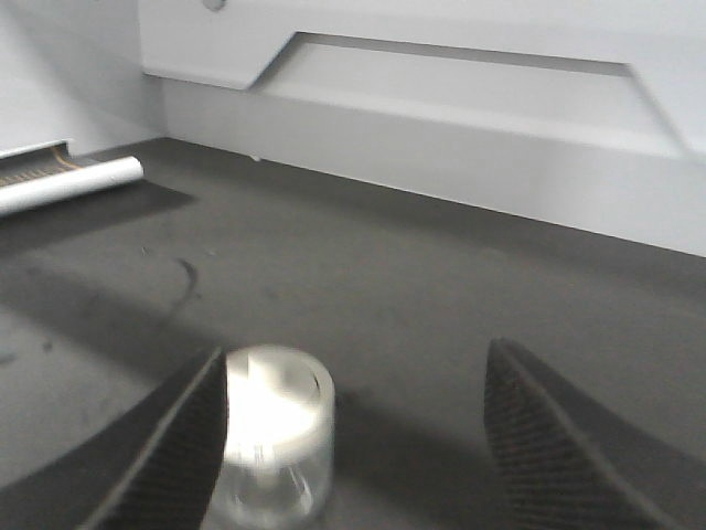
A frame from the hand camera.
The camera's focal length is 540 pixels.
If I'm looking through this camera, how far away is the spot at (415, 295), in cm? Close to 61.1 cm.
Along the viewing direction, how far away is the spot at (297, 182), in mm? Maybe 960 mm.
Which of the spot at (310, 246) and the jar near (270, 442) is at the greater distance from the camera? The spot at (310, 246) sits farther back.
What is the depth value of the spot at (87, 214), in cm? About 77.6 cm from the camera.
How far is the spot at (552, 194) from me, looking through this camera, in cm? It's roughly 83.0 cm from the lens.
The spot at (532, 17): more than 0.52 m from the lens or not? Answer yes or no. yes
